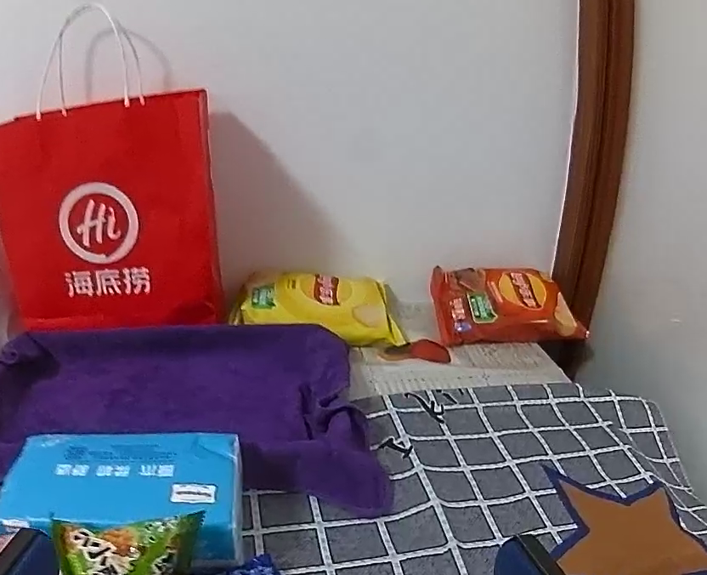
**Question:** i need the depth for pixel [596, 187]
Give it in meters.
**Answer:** 0.632 m

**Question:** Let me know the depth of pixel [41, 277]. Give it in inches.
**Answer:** 19.1 in

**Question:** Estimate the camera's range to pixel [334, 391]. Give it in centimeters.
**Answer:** 41.6 cm

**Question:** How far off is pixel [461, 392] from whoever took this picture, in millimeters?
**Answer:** 485 mm

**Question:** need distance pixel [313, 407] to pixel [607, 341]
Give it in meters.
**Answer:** 0.440 m

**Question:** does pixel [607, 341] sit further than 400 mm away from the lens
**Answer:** yes

